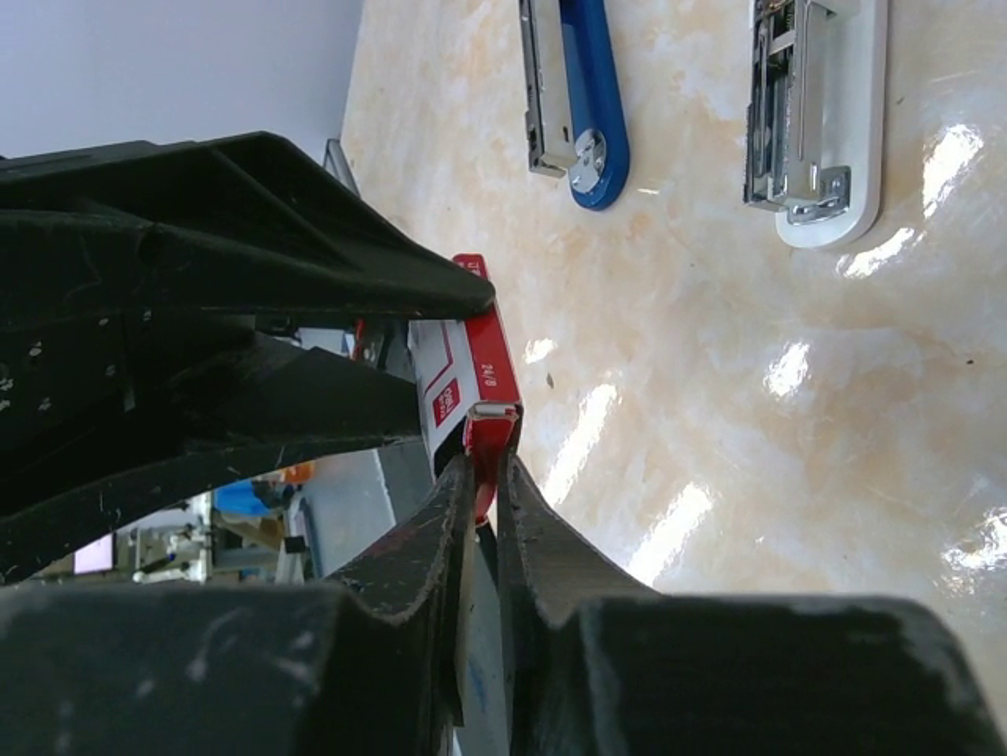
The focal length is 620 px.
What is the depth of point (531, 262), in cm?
34.4
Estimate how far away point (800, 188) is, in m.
0.164
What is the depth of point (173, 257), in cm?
12.5
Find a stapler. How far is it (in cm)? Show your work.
Pixel: (815, 111)
Opposite edges: (747, 119), (881, 125)
Apparent span = √((881 - 747)² + (125 - 119)²) = 134 px
True span ≈ 3.5 cm
Depth = focal length × true span / apparent span = 620 × 3.5 / 134 = 16.2 cm
